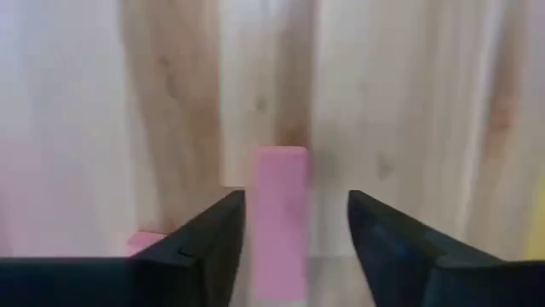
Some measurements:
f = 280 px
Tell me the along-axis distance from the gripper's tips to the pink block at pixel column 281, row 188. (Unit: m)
Around 0.023m forward.

